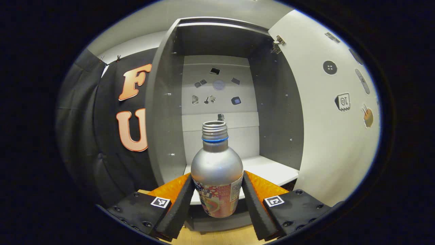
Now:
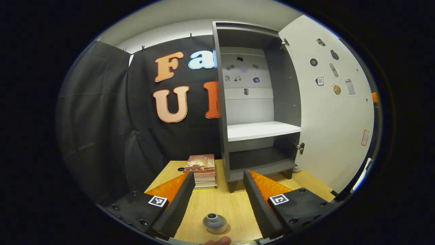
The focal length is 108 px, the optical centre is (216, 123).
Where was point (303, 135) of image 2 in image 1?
[300, 184]
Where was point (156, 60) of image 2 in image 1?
[125, 74]
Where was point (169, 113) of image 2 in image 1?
[131, 140]
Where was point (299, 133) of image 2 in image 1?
[294, 181]
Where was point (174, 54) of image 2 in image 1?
[143, 67]
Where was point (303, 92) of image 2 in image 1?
[310, 120]
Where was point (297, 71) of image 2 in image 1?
[300, 85]
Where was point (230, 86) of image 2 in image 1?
[199, 111]
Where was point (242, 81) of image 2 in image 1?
[216, 103]
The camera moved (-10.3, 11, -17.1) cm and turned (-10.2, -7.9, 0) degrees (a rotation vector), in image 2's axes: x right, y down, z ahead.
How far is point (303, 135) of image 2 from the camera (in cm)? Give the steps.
Match in image 1: (300, 184)
Lens distortion: too large to triangulate
Depth by eye ~ 35.9 cm
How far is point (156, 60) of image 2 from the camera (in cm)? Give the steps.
Match in image 1: (125, 74)
Lens distortion: too large to triangulate
Depth by eye ~ 74.1 cm
